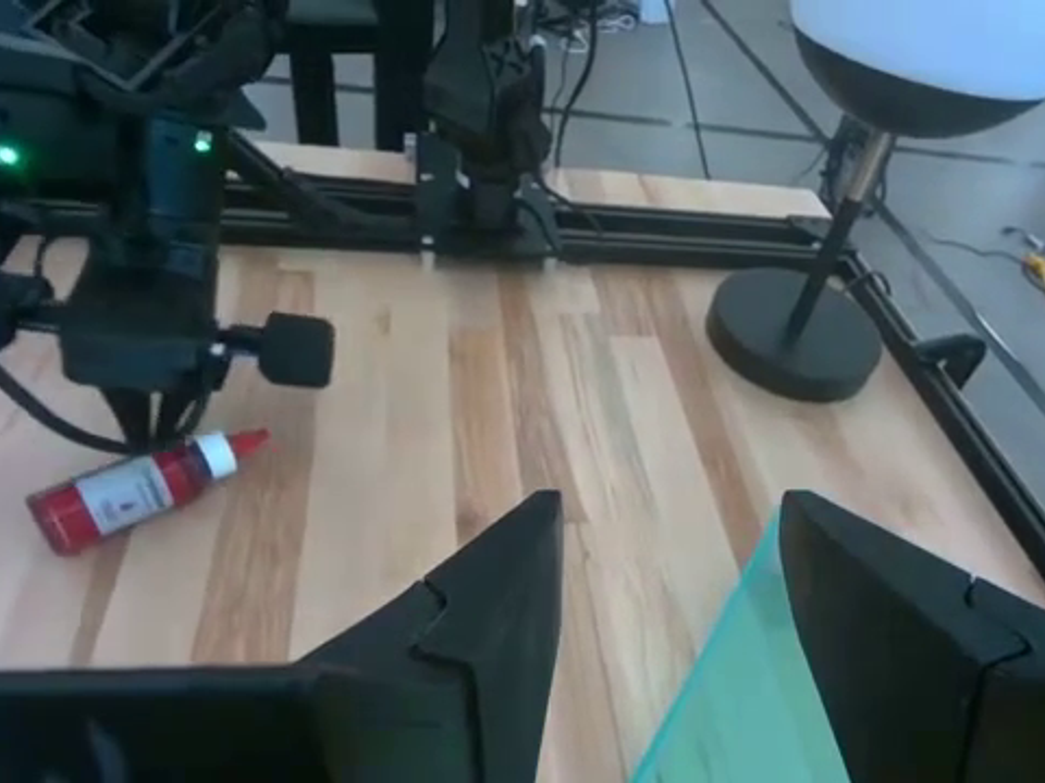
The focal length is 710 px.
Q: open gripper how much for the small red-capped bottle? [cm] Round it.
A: 3 cm.
